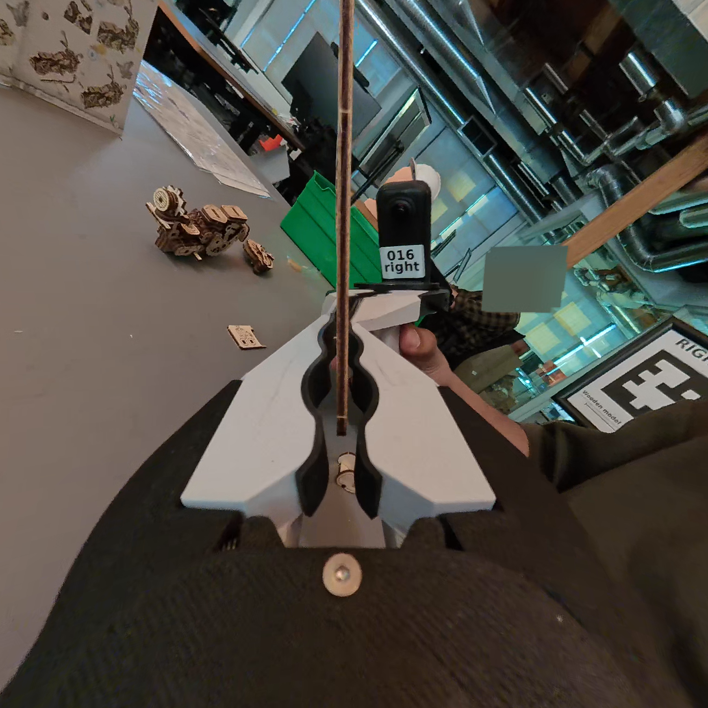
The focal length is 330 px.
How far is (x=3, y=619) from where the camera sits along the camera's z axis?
8.7 centimetres

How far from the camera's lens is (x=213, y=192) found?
0.411 metres

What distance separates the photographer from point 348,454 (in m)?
0.247

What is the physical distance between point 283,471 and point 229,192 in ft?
1.607

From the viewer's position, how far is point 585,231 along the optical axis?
252.8 centimetres

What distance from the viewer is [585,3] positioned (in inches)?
111.40

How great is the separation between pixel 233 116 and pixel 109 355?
4.354 m

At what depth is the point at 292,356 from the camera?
10.6cm

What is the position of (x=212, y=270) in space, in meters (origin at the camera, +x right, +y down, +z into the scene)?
(-0.128, -0.075, 0.289)

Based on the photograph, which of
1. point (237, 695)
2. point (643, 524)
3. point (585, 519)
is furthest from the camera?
point (585, 519)

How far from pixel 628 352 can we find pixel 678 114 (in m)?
2.568

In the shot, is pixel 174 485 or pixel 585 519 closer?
pixel 174 485

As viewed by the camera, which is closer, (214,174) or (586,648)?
(586,648)

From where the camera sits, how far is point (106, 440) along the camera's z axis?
0.136m

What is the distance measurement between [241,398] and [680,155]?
3454mm

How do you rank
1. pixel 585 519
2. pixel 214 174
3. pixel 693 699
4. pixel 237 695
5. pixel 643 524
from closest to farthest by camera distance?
pixel 237 695 < pixel 693 699 < pixel 643 524 < pixel 585 519 < pixel 214 174

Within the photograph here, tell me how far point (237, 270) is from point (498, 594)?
0.333 m

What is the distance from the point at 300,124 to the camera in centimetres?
323.5

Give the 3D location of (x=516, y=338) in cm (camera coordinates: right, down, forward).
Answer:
(105.8, -10.1, 217.4)

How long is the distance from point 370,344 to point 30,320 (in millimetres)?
153

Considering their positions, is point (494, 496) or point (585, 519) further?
point (585, 519)

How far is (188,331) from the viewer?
0.705 ft

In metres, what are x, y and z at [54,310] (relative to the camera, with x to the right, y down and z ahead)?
(-0.144, -0.021, 0.153)
